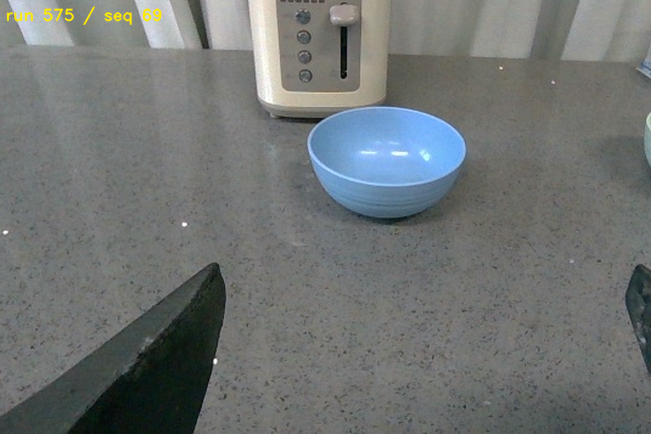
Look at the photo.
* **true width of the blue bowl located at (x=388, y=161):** 5 inches
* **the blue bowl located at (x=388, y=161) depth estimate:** 19 inches
